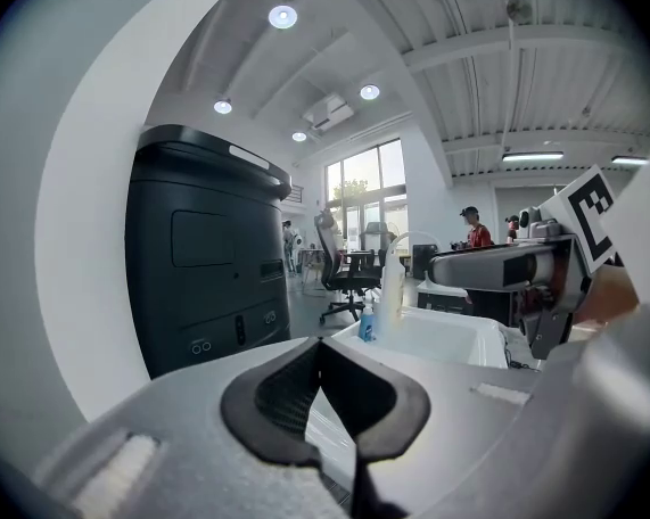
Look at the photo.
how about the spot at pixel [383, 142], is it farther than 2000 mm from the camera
yes
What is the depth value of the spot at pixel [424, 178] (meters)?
4.105 m
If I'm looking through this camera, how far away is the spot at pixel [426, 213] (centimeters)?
421.5 cm
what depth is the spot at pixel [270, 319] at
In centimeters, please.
52.9 cm
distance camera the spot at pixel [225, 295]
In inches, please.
15.3 in
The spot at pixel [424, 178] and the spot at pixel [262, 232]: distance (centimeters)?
509.8 cm
